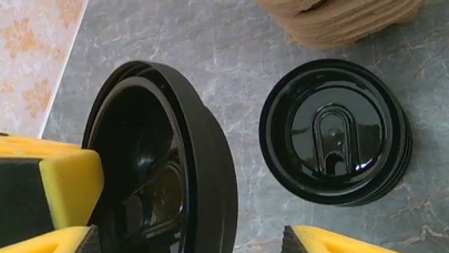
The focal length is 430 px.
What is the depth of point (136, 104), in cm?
16.7
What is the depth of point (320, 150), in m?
0.282
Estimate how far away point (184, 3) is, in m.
0.466
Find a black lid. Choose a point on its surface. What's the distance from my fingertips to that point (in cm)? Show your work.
Where the fingertips would meet: pixel (190, 244), depth ≈ 9.3 cm
Black lid: pixel (335, 129), depth ≈ 27.9 cm
Ahead = object depth - fingertip depth = 27.9 - 9.3 = 18.6 cm
Right of the fingertips ≈ 9.4 cm
Down from the fingertips ≈ -0.5 cm
Straight-line distance = sqrt(ahead^2 + right^2 + down^2) = sqrt(18.6^2 + 9.4^2 + (-0.5)^2) = 20.8 cm
